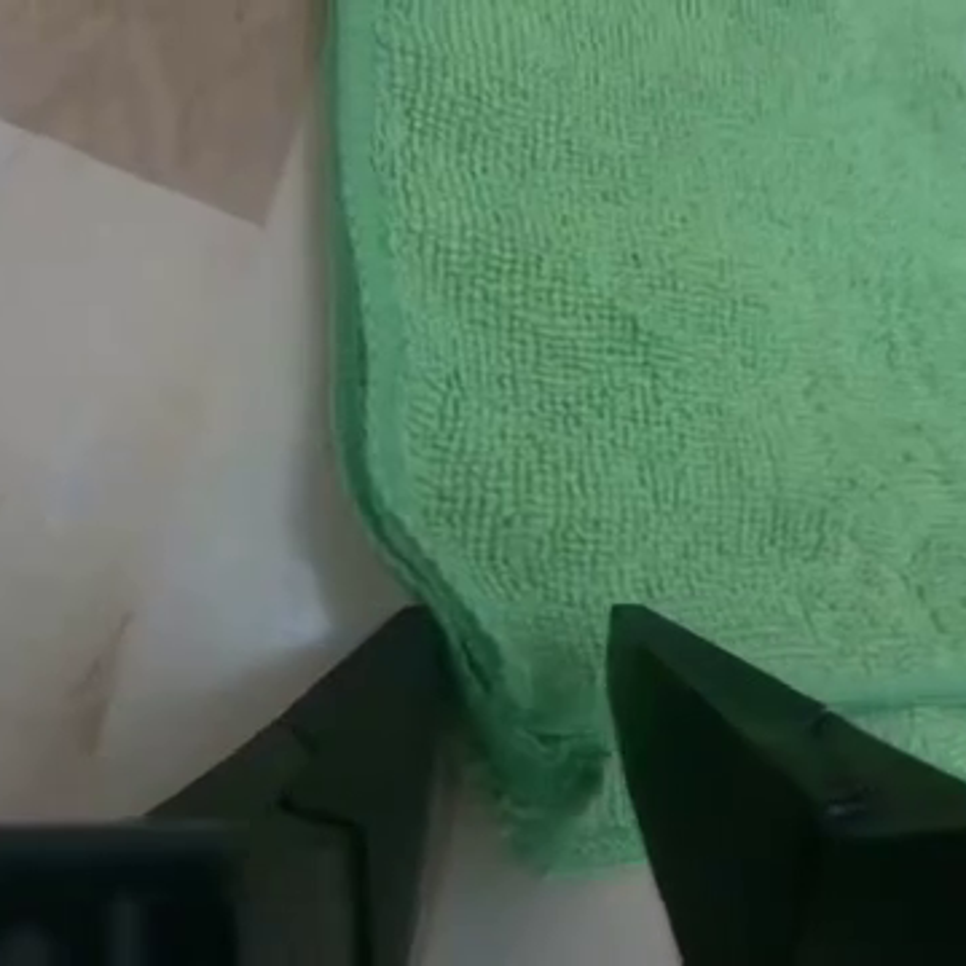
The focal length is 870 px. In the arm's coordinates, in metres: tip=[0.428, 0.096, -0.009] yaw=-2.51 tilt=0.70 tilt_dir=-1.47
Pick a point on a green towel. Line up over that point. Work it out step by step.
Green towel: at (809, 323)
Going straight down, the gripper lands at: (515, 638)
Gap right in the picture: about 0.056 m
Gap up in the picture: about 0.053 m
Picture right, in the arm's axes = (cos(yaw), sin(yaw)) = (cos(-2.51), sin(-2.51)) = (-0.807, -0.590)
Picture up, in the arm's axes = (-sin(yaw), cos(yaw)) = (0.590, -0.807)
Move = gap right * picture right + gap up * picture up = 0.056 * (-0.807, -0.590) + 0.053 * (0.590, -0.807) = (-0.014, -0.076) m
New position = tip + move = (0.428, 0.096) + (-0.014, -0.076) = (0.414, 0.020) m
Distance to move = sqrt((-0.014)^2 + (-0.076)^2) = 0.077 m
Already lined up (within 0.02 m)? 0.077 >= 0.02, so no
